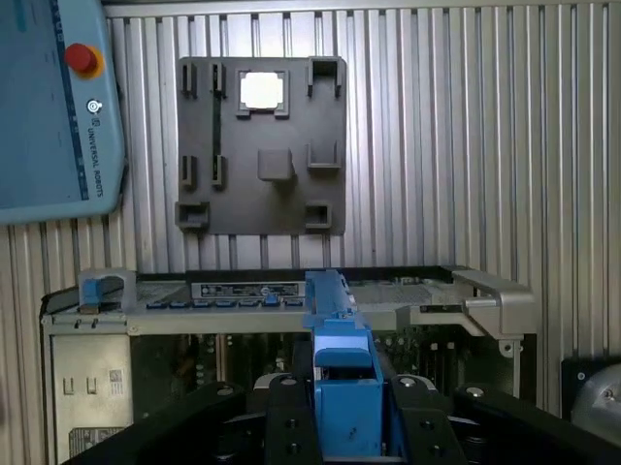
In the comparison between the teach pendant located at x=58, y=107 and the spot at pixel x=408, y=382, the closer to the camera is the spot at pixel x=408, y=382.
